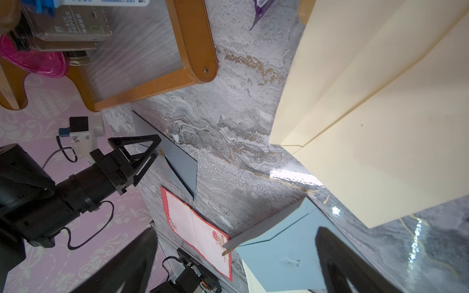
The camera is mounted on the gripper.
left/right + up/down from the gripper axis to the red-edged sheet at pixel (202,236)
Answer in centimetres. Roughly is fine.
8 centimetres left, then 28 centimetres down
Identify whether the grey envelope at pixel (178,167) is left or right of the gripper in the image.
left
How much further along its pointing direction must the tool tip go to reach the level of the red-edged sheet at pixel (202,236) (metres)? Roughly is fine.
0.20 metres
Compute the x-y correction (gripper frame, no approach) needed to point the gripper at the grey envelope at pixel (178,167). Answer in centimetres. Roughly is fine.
12 centimetres left, then 11 centimetres down
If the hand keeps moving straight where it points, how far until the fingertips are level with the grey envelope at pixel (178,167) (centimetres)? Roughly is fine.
23 centimetres
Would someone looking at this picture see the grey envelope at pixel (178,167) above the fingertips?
yes
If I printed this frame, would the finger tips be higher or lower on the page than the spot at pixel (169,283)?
higher
